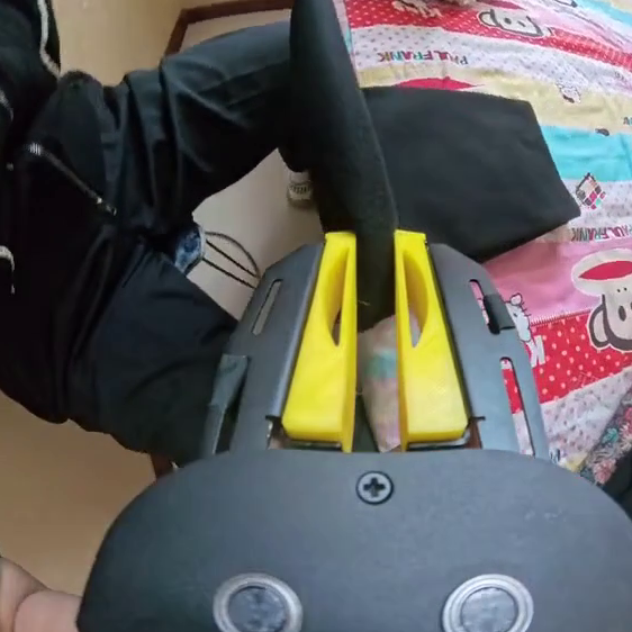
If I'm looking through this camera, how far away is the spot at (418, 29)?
It's 41.9cm away.

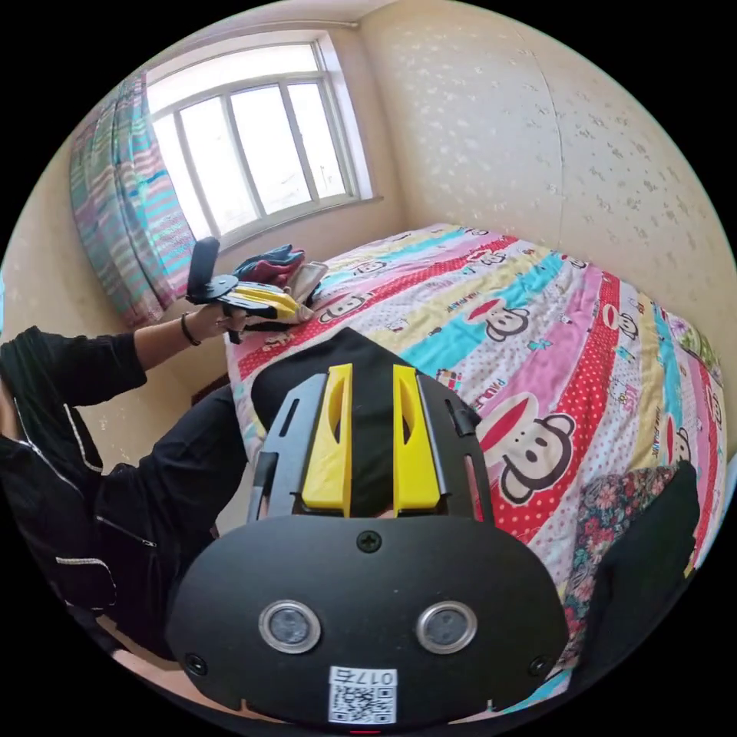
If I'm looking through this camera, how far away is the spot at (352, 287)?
It's 86.2cm away.

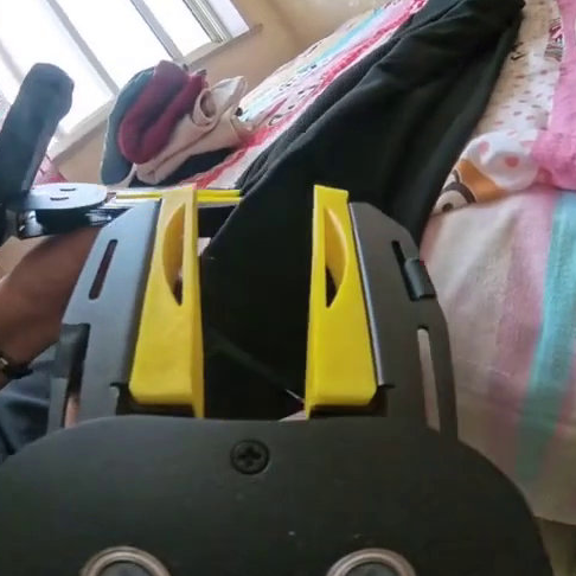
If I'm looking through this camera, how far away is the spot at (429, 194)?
It's 21.7cm away.

